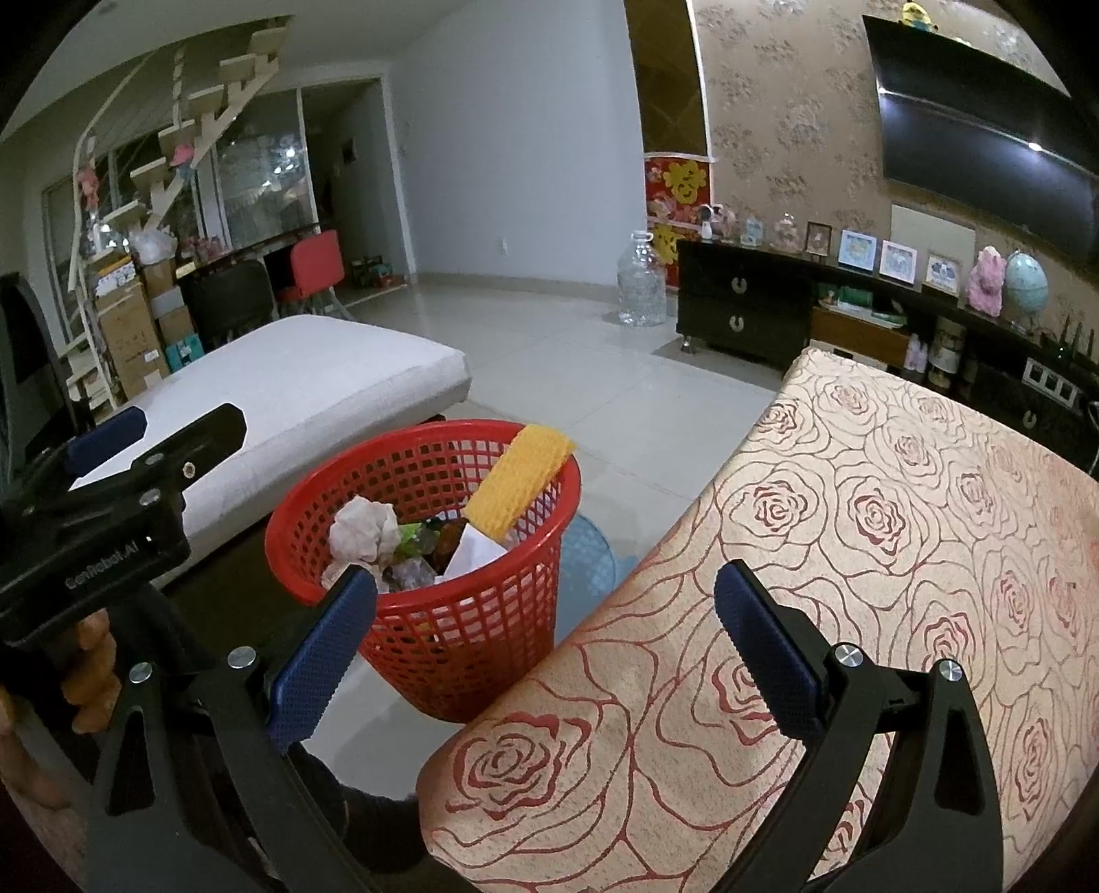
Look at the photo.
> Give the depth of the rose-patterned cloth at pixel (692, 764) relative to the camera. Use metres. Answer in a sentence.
The rose-patterned cloth at pixel (692, 764) has a depth from the camera of 0.162 m.
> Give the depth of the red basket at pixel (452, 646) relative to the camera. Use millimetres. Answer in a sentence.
Along the camera's viewing axis, the red basket at pixel (452, 646) is 215 mm out.
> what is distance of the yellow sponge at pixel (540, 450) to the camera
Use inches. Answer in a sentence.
The yellow sponge at pixel (540, 450) has a depth from the camera of 10.4 in.
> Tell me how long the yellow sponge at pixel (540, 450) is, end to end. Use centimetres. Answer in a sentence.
The longest visible dimension of the yellow sponge at pixel (540, 450) is 7.8 cm.
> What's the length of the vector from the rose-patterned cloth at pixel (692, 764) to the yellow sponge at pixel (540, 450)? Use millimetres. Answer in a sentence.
The distance from the rose-patterned cloth at pixel (692, 764) to the yellow sponge at pixel (540, 450) is 204 mm.
